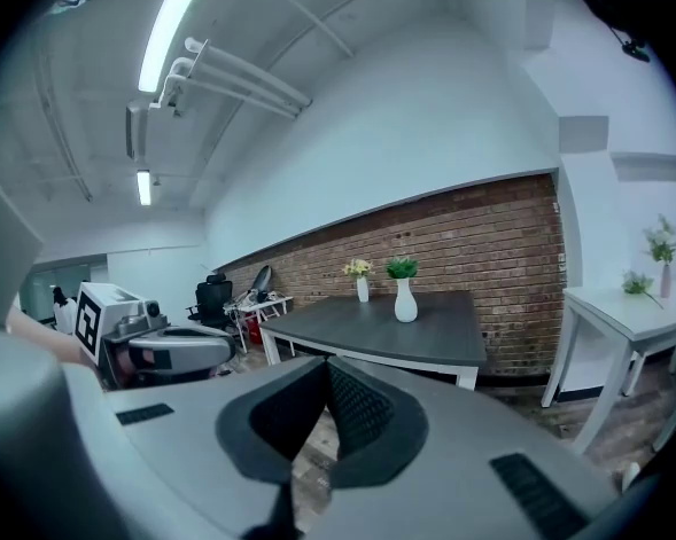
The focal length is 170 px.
the surface at (x=434, y=321) distance to camera - 0.71 meters
the surface at (x=214, y=306) to the surface at (x=191, y=321) dist - 1.32 meters
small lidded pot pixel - not found
